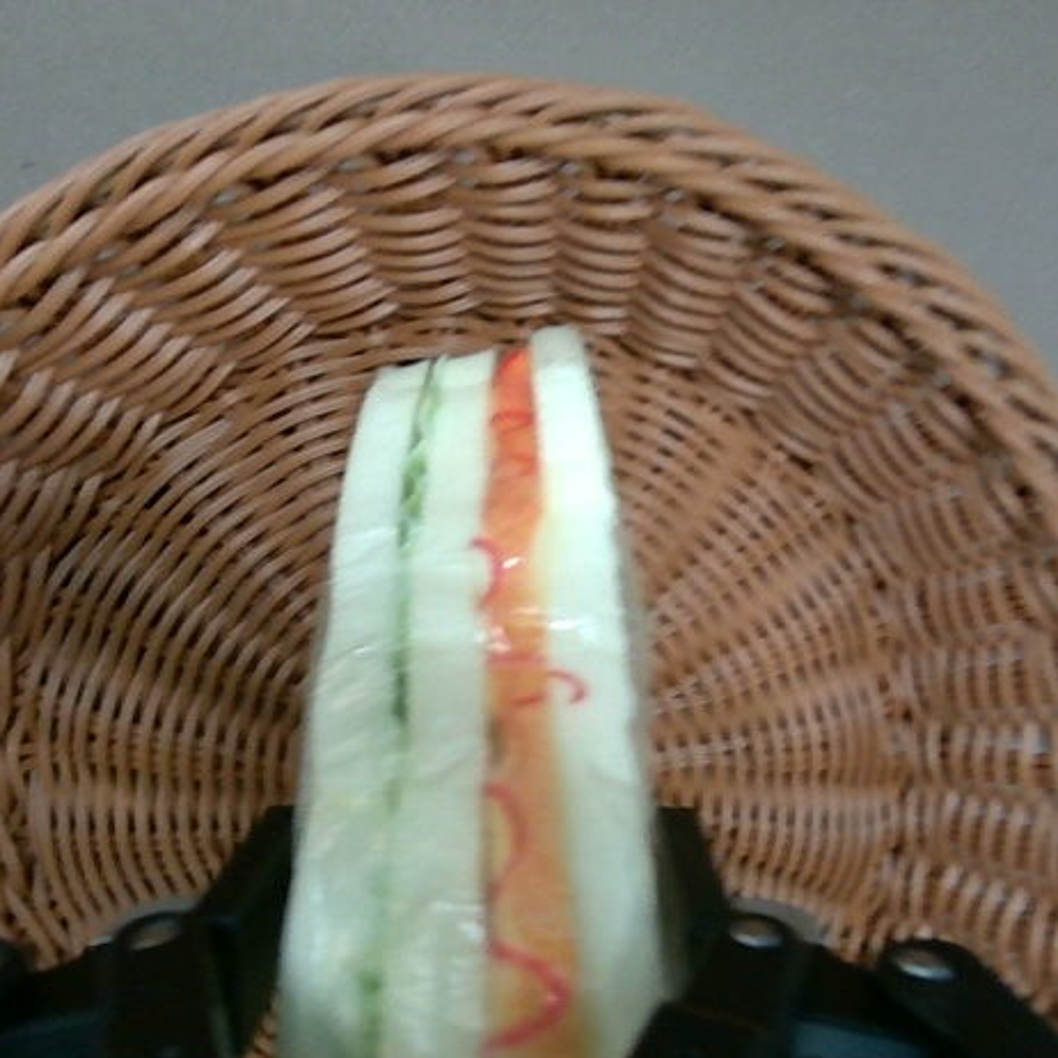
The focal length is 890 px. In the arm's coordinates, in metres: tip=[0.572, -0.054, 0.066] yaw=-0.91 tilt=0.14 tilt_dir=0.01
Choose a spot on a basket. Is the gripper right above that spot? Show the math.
Basket: at (914, 690)
Spot straight below the gripper: (487, 845)
Error right in the image ≈ 0.106 m
Error up in the image ≈ 0.017 m
Image right, in the arm's axes = (cos(yaw), sin(yaw)) = (cos(-0.91), sin(-0.91)) = (0.614, -0.790)
Image up, in the arm's axes = (-sin(yaw), cos(yaw)) = (0.790, 0.614)
Move = error right × image right + error up × image up = 0.106 × (0.614, -0.790) + 0.017 × (0.790, 0.614) = (0.079, -0.073) m
New position = tip + move = (0.572, -0.054) + (0.079, -0.073) = (0.651, -0.127) m
Length of the move = √(0.079² + (-0.073)²) = 0.108 m
Lined up (within 0.02 m)? 0.108 ≥ 0.02, so no
